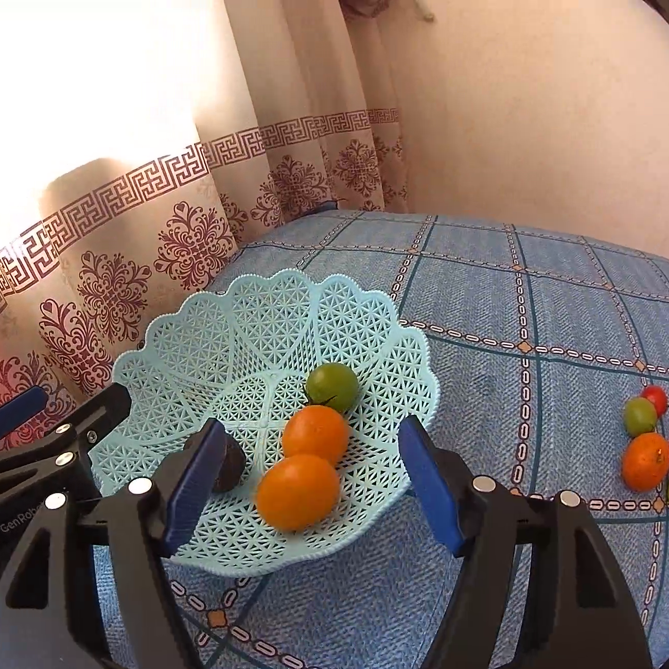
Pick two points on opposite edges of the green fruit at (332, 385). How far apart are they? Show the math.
Physical span ≈ 3.3 cm
Edge pixels: (308, 378), (357, 393)
Span in the image = √((357 − 308)² + (393 − 378)²) = 51 px
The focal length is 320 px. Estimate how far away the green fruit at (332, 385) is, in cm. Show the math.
Depth = focal length × physical span / span in the image = 320 × 3.3 / 51 = 20.7 cm
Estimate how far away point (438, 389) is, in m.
0.140
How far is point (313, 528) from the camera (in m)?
0.133
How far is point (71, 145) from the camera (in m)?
0.253
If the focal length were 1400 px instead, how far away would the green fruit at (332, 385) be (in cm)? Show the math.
Depth = focal length × physical span / span in the image = 1400 × 3.3 / 51 = 90.6 cm
